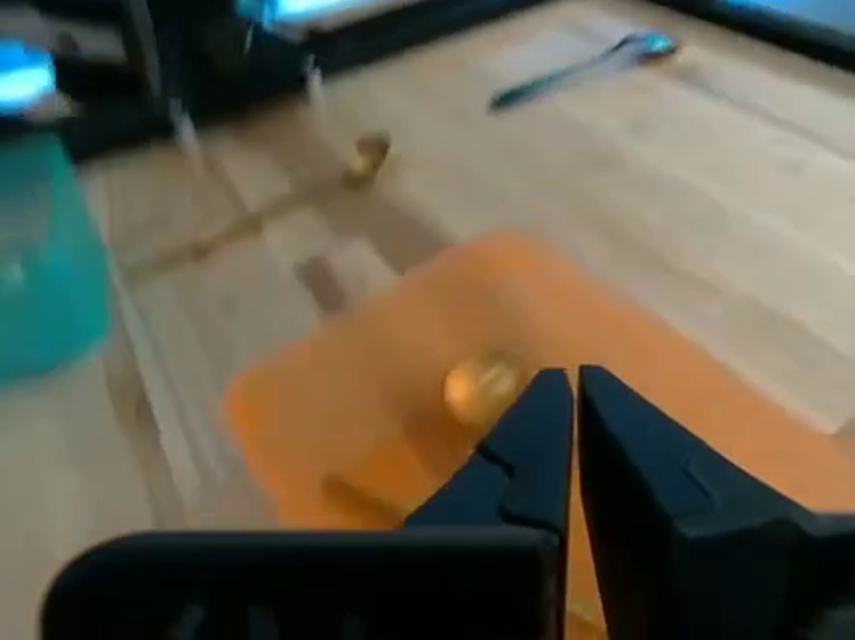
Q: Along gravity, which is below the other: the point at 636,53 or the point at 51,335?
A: the point at 636,53
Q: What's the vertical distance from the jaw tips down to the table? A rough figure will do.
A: 0.14 m
